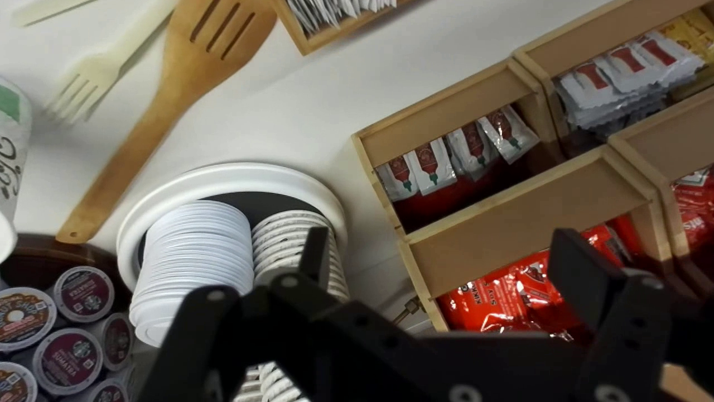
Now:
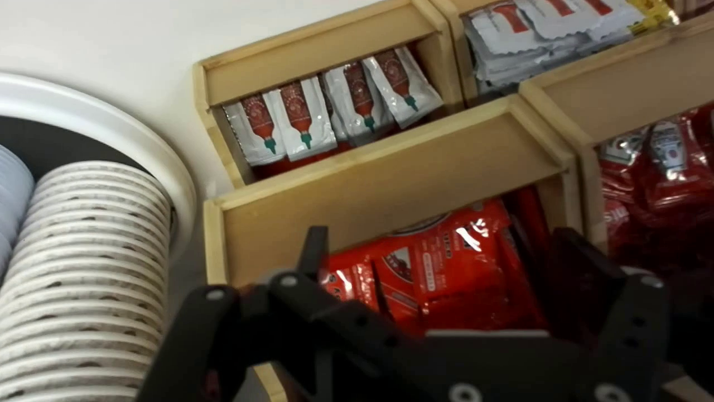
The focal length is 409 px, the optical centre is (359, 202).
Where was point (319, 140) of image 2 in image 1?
[443, 178]
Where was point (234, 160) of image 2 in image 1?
[390, 203]
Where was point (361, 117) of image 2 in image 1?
[475, 157]
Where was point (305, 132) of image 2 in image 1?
[433, 173]
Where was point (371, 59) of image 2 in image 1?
[482, 117]
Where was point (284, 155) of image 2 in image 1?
[418, 191]
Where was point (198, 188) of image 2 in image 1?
[349, 219]
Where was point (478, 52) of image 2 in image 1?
[568, 104]
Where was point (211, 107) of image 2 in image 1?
[374, 169]
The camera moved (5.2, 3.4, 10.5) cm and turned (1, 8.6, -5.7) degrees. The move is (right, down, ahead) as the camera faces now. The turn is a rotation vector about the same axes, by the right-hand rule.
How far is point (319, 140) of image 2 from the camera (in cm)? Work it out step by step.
Same point in image 1: (443, 178)
Lens distortion: small
Corrected for the turn = (443, 178) rotated by (-1, -8.6, 5.7) degrees = (382, 191)
Shift in x = 382 - 319 = 63 px
Pixels from centre = 382 - 359 = 23 px
Depth = (focal length * move right - pixels from centre * move ahead) / shift = (409 * 5.2 - 23 * 10.5) / 63 = (2126.8 - 241.5) / 63 = 1885.3 / 63 = 29.9 cm
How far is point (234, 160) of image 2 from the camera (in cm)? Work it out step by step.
Same point in image 1: (390, 203)
Lens distortion: small
Corrected for the turn = (390, 203) rotated by (-1, -8.6, 5.7) degrees = (328, 210)
Shift in x = 328 - 234 = 94 px
Pixels from centre = 328 - 359 = -31 px
Depth = (focal length * move right - pixels from centre * move ahead) / shift = (409 * 5.2 - (-31) * 10.5) / 94 = (2126.8 - (-325.5)) / 94 = 2452.3 / 94 = 26.1 cm
